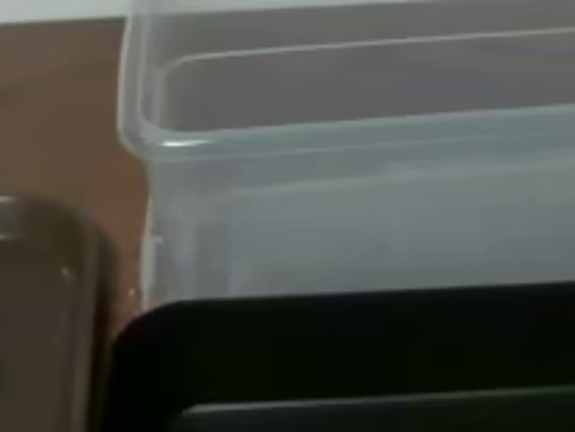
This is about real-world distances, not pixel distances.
- range the point at x=281, y=141 to the point at x=1, y=357: 14.5 cm
- range the point at x=141, y=96 to the point at x=46, y=60: 27.9 cm
- range the point at x=497, y=192 to the point at x=186, y=338: 11.7 cm
- the point at x=1, y=357 distance to camera: 34.6 cm
- the point at x=497, y=192 camera range: 31.2 cm
- the point at x=46, y=60 distance from lens: 55.5 cm
